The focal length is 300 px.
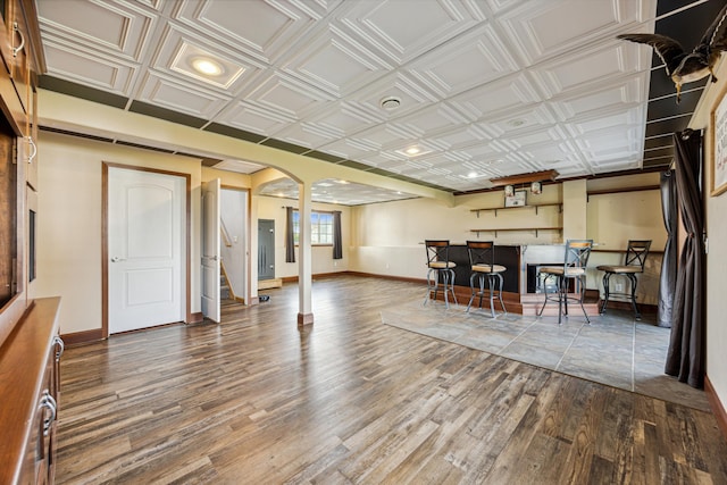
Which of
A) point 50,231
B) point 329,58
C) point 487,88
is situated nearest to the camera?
point 329,58

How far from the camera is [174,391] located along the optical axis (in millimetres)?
2418

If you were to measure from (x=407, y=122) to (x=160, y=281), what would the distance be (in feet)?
12.8

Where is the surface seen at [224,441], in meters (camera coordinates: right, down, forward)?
(-0.85, 1.22, 1.83)

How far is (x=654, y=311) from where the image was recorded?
499 cm

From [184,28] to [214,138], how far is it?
1.72m

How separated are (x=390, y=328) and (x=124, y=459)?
2968 mm

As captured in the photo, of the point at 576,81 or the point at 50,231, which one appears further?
the point at 50,231

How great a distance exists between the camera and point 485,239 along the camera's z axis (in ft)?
23.5

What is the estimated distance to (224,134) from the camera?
3414mm

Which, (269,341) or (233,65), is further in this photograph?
(269,341)

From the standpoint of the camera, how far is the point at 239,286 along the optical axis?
230 inches

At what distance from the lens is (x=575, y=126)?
3.29 m

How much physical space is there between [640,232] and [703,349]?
3.62m

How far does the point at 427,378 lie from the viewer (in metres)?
2.64

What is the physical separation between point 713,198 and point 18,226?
4.16m

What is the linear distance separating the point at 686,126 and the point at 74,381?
6.39m

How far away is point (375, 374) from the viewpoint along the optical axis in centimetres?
272

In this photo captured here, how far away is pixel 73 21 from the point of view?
1.70m

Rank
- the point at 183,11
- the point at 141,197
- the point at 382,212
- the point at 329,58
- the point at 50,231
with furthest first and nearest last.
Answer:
1. the point at 382,212
2. the point at 141,197
3. the point at 50,231
4. the point at 329,58
5. the point at 183,11

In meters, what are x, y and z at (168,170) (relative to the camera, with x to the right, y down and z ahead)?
(-2.75, -1.01, 4.21)

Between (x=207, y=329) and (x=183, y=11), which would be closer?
(x=183, y=11)

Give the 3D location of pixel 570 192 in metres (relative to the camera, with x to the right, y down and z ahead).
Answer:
(4.02, -0.97, 5.80)
